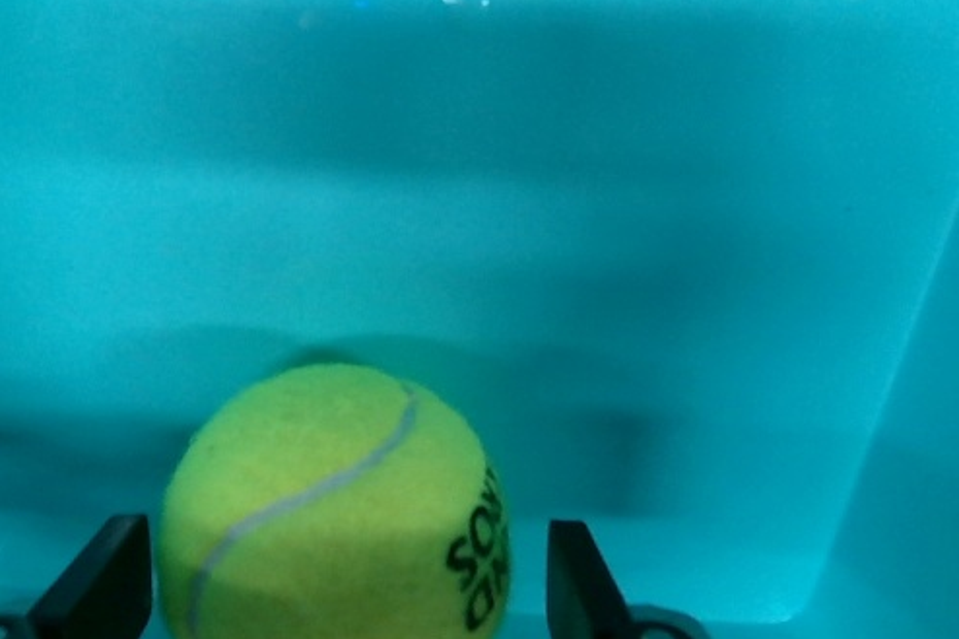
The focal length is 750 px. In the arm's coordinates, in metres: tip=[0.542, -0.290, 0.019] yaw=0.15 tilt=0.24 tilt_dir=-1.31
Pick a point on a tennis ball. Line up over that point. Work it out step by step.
Tennis ball: pixel (336, 566)
Where the gripper would land: (355, 544)
Gap right in the image ≈ -0.002 m
Gap up in the image ≈ 0.022 m (as if seen from straight overhead; perspective puts the point's pixel below the landing spot)
Image right, in the arm's axes = (cos(yaw), sin(yaw)) = (cos(0.15), sin(0.15)) = (0.989, 0.149)
Image up, in the arm's axes = (-sin(yaw), cos(yaw)) = (-0.149, 0.989)
Move = gap right × image right + gap up × image up = -0.002 × (0.989, 0.149) + 0.022 × (-0.149, 0.989) = (-0.005, 0.021) m
Goal = tip + move = (0.542, -0.290) + (-0.005, 0.021) = (0.537, -0.269) m
Distance to move = √((-0.005)² + 0.021²) = 0.022 m
Already lined up (within 0.02 m)? 0.022 ≥ 0.02, so no
